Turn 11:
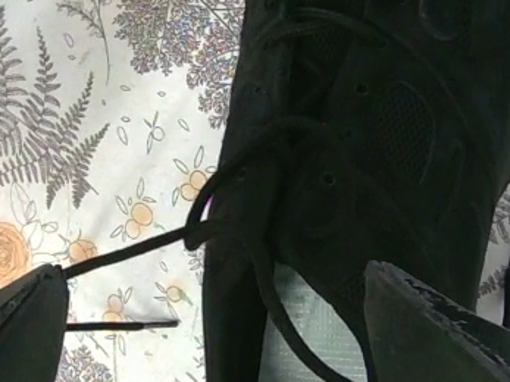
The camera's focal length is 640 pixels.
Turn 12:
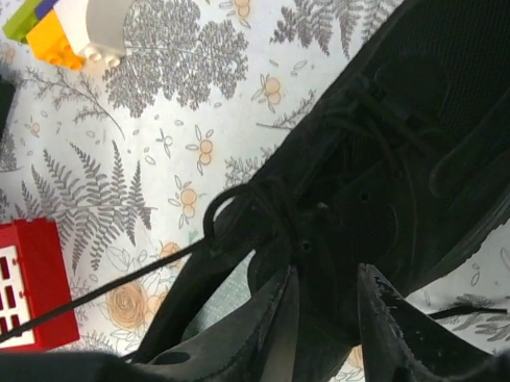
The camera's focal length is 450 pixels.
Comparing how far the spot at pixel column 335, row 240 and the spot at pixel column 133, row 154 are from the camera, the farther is the spot at pixel column 133, row 154.
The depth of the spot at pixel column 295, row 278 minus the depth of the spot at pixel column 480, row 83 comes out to -2.7 cm.
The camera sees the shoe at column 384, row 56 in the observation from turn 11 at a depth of 19.3 cm.
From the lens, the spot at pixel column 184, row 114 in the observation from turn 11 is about 30.6 cm away.
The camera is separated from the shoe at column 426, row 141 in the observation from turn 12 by 16.7 cm.
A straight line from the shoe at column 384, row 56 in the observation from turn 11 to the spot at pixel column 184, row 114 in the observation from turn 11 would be 13.5 cm long.
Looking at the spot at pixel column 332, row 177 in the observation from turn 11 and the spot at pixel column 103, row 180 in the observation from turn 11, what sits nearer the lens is the spot at pixel column 332, row 177 in the observation from turn 11.
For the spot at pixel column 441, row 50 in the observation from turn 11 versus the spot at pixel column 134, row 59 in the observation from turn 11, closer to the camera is the spot at pixel column 441, row 50 in the observation from turn 11.
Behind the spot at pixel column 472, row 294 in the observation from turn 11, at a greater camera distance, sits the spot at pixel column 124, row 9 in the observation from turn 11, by 10.5 cm.
